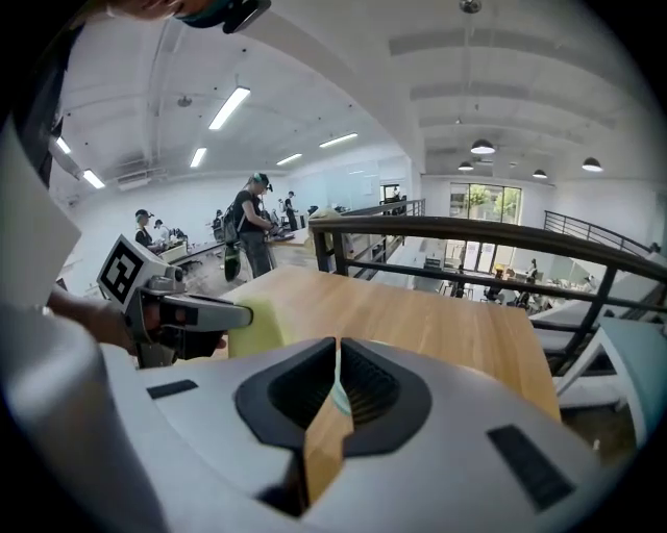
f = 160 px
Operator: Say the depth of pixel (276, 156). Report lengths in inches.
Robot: Depth: 216 inches.
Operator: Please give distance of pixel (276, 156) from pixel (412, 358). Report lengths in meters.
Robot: 7.45 meters
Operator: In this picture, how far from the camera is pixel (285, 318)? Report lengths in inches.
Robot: Pixel (285, 318) sits about 19 inches away.
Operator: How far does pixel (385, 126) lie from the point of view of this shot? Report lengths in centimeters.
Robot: Depth: 184 centimeters.
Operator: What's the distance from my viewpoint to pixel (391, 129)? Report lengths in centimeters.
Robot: Somewhere near 199 centimeters.
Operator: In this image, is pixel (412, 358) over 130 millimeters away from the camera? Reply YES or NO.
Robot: NO.
